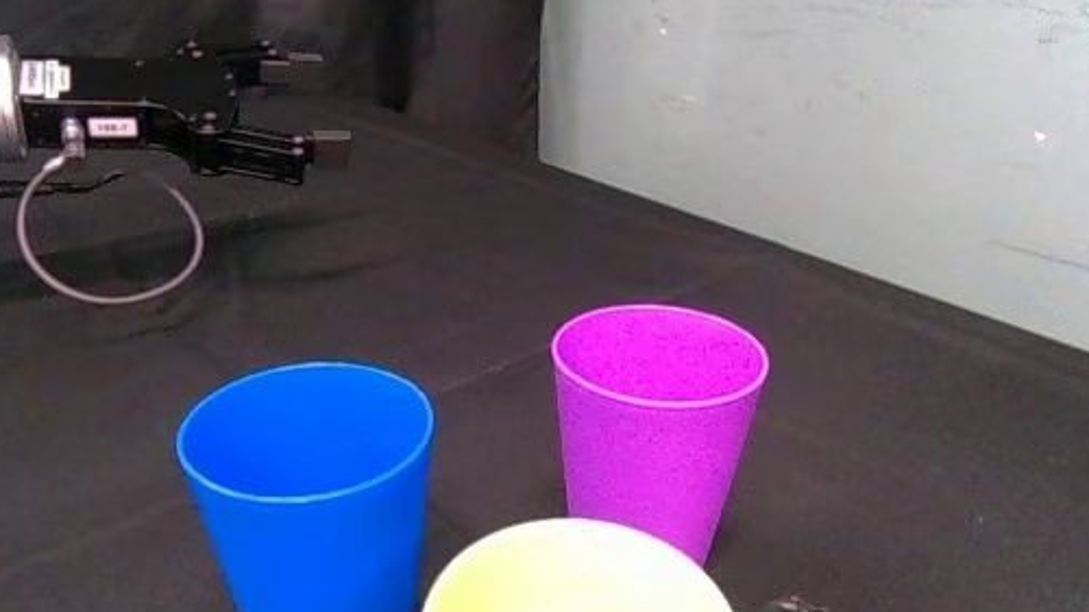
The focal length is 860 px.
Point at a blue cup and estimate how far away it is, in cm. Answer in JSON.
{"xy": [306, 456], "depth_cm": 25.2}
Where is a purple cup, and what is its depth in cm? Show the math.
Position in the image: (630, 430)
Endpoints: (557, 391), (742, 450)
Size in the image = sqrt((742 - 557)^2 + (450 - 391)^2) = 194 px
Physical size ≈ 5.6 cm
Depth = focal length * physical size / size in the image = 860 * 5.6 / 194 = 24.8 cm
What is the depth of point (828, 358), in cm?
42.5
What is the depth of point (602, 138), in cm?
103.0
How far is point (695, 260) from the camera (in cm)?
53.3
